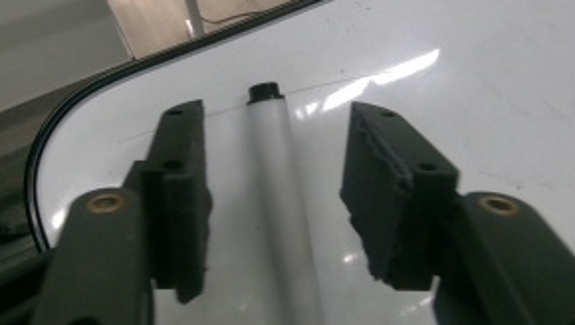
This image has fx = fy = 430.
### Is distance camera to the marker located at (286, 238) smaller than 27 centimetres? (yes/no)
Yes.

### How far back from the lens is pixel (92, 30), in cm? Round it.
122 centimetres.

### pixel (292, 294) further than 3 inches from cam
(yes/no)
Yes.

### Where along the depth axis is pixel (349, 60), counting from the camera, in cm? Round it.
13 centimetres.

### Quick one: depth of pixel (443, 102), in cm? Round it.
13 centimetres.

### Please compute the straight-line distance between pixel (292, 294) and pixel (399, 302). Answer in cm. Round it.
3 centimetres.

